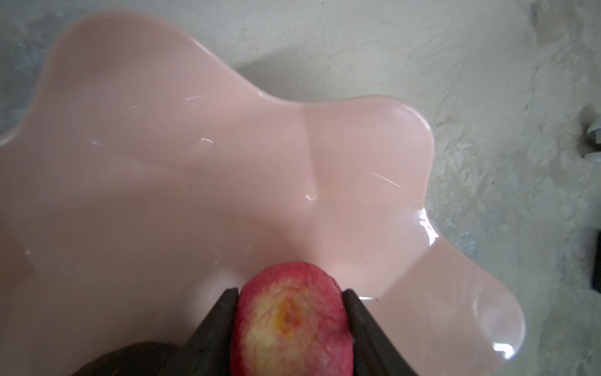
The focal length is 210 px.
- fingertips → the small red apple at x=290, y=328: 1.9 cm
